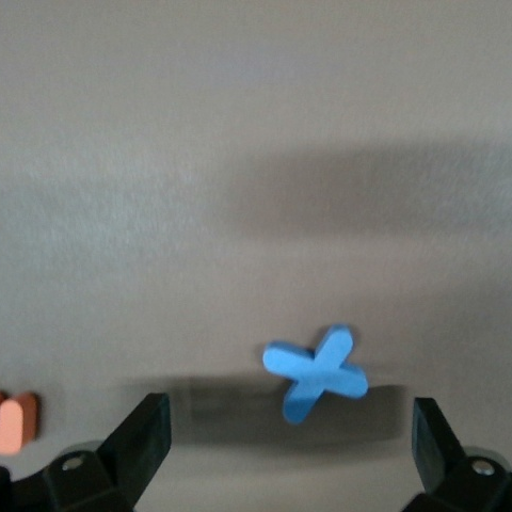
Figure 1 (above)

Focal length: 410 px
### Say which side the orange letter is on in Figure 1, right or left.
Left

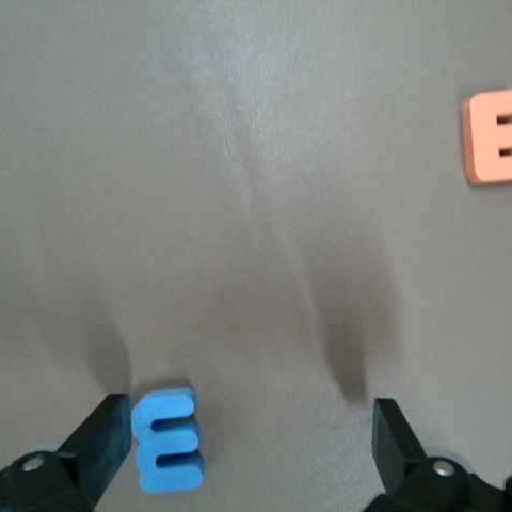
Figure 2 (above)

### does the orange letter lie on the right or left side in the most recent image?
Right

